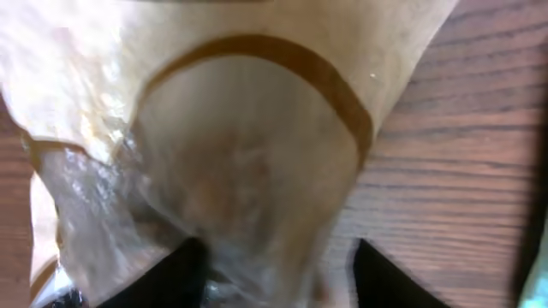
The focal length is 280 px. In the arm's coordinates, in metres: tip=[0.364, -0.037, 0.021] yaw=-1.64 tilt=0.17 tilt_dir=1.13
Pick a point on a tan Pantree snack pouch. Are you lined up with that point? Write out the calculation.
Tan Pantree snack pouch: at (200, 108)
Going straight down, the gripper lands at: (280, 218)
Error right in the picture ≈ -0.031 m
Error up in the picture ≈ 0.044 m
Picture right, in the arm's axes = (cos(yaw), sin(yaw)) = (cos(-1.64), sin(-1.64)) = (-0.069, -0.998)
Picture up, in the arm's axes = (-sin(yaw), cos(yaw)) = (0.998, -0.069)
Move = error right × picture right + error up × picture up = -0.031 × (-0.069, -0.998) + 0.044 × (0.998, -0.069) = (0.046, 0.028) m
Goal = tip + move = (0.364, -0.037) + (0.046, 0.028) = (0.410, -0.009) m
Distance to move = √(0.046² + 0.028²) = 0.054 m
Lined up (within 0.02 m)? 0.054 ≥ 0.02, so no
